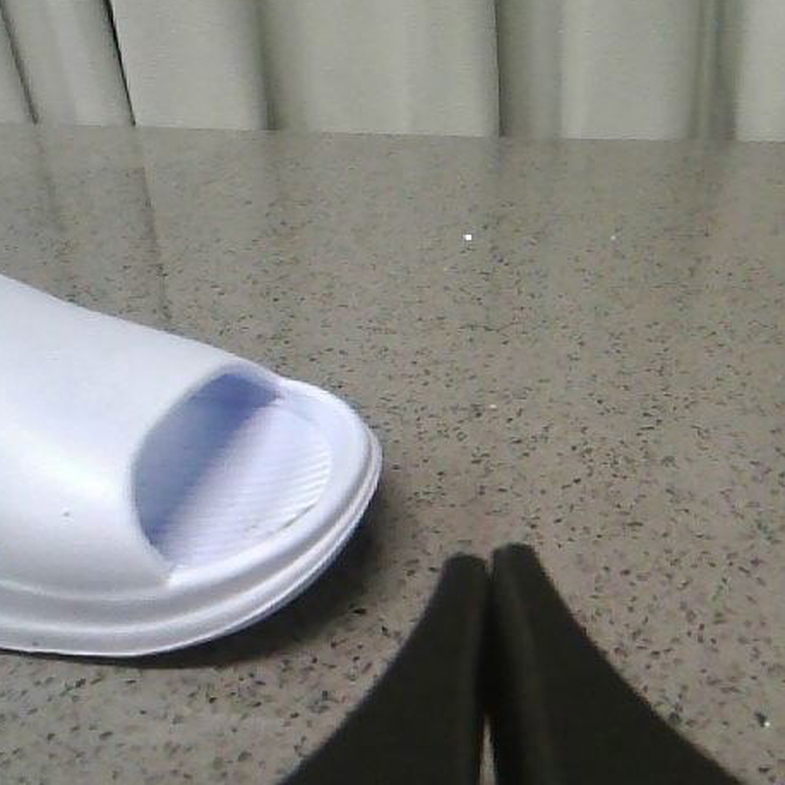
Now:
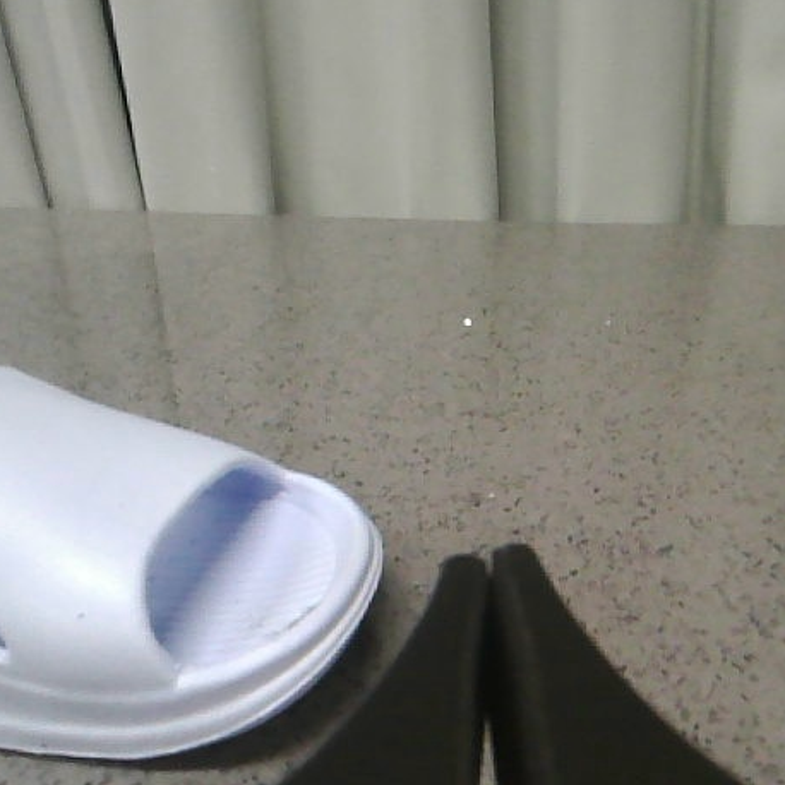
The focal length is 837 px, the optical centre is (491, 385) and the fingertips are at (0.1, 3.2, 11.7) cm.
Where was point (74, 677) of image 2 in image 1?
[64, 577]
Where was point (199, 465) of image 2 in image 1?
[188, 370]
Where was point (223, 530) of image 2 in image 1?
[217, 436]
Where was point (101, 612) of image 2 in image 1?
[89, 513]
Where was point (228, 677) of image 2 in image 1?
[222, 576]
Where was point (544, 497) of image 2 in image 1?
[546, 408]
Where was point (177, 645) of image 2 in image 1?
[170, 545]
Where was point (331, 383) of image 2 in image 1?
[327, 296]
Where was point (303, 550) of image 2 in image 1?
[299, 455]
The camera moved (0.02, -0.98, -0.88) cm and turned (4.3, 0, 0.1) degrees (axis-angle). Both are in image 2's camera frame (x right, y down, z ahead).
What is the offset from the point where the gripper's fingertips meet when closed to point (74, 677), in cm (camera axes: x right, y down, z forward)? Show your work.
In image 1: (64, 577)
Lens distortion: small
Without the rotation = (64, 577) rotated by (-4.3, 0, -0.1) degrees = (56, 645)
Parallax in y = 645 - 677 = -32 px
Pixels from centre = 645 - 385 = 260 px
Depth = (focal length * move down - pixels from centre * move ahead) / parallax = (837 * (-0.98) - 260 * (-0.88)) / (-32) = (-820.26 - (-228.8)) / (-32) = -591.46 / (-32) = 18.5 cm
Right of the camera = (x - centre x) * depth / focal length = (74 - 491) * 18.5 / 837 = -9.2 cm
Down from the camera = (y - centre y) * depth / focal length = (677 - 385) * 18.5 / 837 = 6.5 cm
Offset = (right, down, depth) - fingertips = (-9.2, 6.5, 18.5) - (0.1, 3.2, 11.7) = (-9.3, 3.3, 6.8) cm
Between the fingers? no
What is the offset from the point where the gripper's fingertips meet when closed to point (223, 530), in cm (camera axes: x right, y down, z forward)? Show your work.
In image 1: (217, 436)
Lens distortion: small
Without the rotation = (217, 436) rotated by (-4.3, 0, -0.1) degrees = (215, 500)
Parallax in y = 500 - 530 = -30 px
Pixels from centre = 500 - 385 = 115 px
Depth = (focal length * move down - pixels from centre * move ahead) / parallax = (837 * (-0.98) - 115 * (-0.88)) / (-30) = (-820.26 - (-101.2)) / (-30) = -719.06 / (-30) = 24.0 cm
Right of the camera = (x - centre x) * depth / focal length = (223 - 491) * 24.0 / 837 = -7.7 cm
Down from the camera = (y - centre y) * depth / focal length = (530 - 385) * 24.0 / 837 = 4.2 cm
Offset = (right, down, depth) - fingertips = (-7.7, 4.2, 24.0) - (0.1, 3.2, 11.7) = (-7.8, 1.0, 12.3) cm
Between the fingers? no
